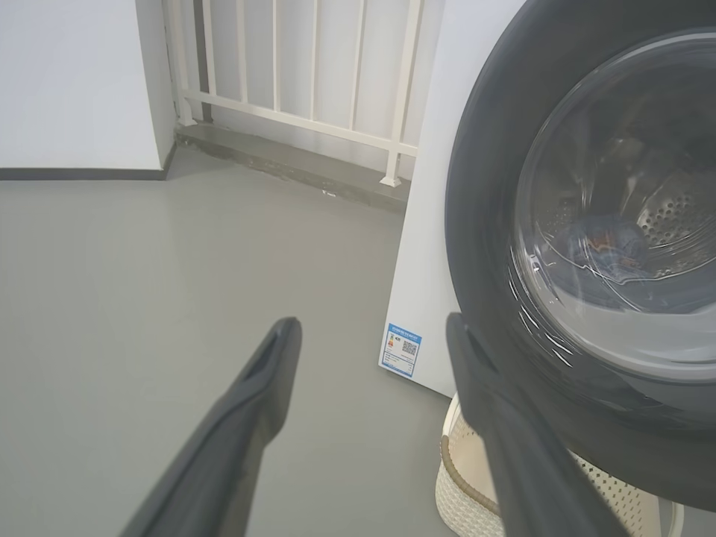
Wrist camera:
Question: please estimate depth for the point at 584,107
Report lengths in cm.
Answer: 37.6 cm

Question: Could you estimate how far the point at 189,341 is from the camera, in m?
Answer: 0.754 m

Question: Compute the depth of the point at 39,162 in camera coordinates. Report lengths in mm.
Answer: 1342 mm

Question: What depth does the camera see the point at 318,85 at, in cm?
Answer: 127.9 cm

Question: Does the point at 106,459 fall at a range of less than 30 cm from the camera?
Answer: No

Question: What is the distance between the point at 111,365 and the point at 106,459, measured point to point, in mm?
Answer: 196 mm

